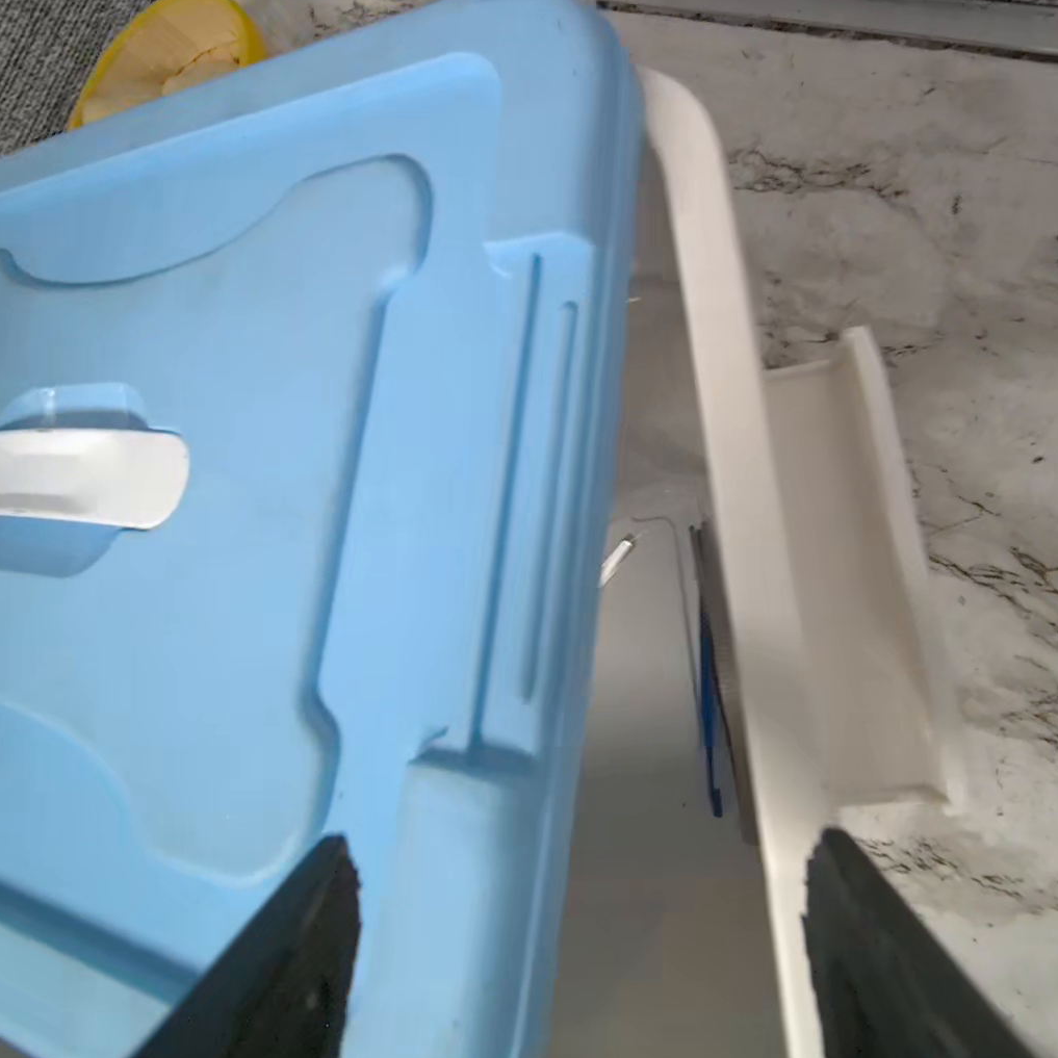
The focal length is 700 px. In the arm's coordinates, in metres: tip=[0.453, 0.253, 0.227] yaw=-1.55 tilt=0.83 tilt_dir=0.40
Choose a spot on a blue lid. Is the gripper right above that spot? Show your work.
Blue lid: at (30, 736)
Spot straight below the gripper: (604, 849)
Error right in the picture ≈ -0.157 m
Error up in the picture ≈ 0.013 m
Picture right, in the arm's axes = (cos(yaw), sin(yaw)) = (cos(-1.55), sin(-1.55)) = (0.021, -1.000)
Picture up, in the arm's axes = (-sin(yaw), cos(yaw)) = (1.000, 0.021)
Move = error right * picture right + error up * picture up = -0.157 * (0.021, -1.000) + 0.013 * (1.000, 0.021) = (0.010, 0.157) m
Target = tip + move = (0.453, 0.253) + (0.010, 0.157) = (0.463, 0.410) m
Length of the move = sqrt(0.010^2 + 0.157^2) = 0.157 m
Lined up (within 0.02 m)? 0.157 >= 0.02, so no
